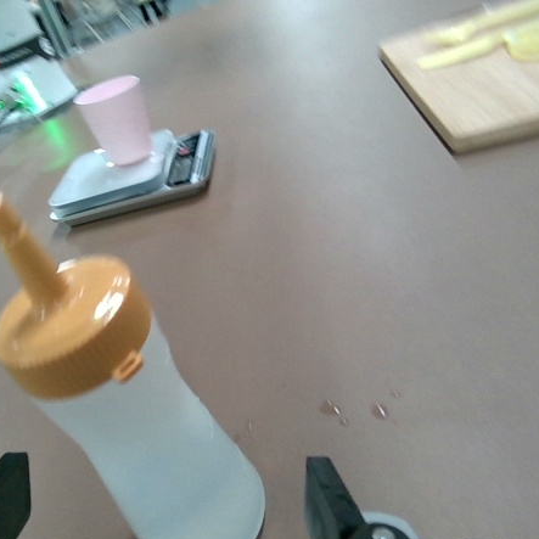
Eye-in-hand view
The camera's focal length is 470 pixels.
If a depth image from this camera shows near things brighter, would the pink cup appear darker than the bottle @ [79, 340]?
yes
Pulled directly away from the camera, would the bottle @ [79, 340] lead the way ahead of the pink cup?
no
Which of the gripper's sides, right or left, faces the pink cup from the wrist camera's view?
left
